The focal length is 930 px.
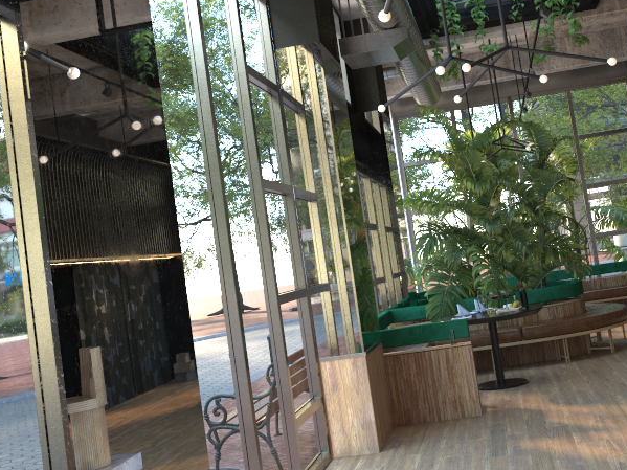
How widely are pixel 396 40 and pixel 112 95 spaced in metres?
5.53

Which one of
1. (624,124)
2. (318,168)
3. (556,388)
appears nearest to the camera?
(318,168)

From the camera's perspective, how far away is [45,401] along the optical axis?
97.8 inches

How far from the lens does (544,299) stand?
35.6 feet

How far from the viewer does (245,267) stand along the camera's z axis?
595 cm

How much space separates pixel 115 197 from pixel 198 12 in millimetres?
2823

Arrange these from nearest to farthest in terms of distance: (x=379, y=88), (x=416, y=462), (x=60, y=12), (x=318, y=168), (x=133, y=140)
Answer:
(x=60, y=12)
(x=133, y=140)
(x=416, y=462)
(x=318, y=168)
(x=379, y=88)

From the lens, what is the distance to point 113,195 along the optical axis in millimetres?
2948

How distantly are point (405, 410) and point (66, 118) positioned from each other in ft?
19.9

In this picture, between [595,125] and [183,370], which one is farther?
[595,125]

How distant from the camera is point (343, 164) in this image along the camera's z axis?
7.70 meters

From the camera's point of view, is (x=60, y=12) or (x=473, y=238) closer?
(x=60, y=12)

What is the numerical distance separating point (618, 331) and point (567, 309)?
6.80ft

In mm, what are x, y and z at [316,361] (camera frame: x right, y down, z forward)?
(32, 985, 7352)

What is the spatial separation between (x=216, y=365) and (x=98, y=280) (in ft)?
7.94

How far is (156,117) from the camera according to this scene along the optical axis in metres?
3.43

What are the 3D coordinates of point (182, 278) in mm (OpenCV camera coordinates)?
(-476, 158, 3462)

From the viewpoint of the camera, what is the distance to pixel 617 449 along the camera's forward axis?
20.2 feet

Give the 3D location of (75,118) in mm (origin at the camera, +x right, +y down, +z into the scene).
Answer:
(-693, -342, 2755)

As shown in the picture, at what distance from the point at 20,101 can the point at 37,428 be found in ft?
2.81

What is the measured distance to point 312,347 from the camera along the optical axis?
7.34 metres

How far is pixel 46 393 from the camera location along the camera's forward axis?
8.15ft
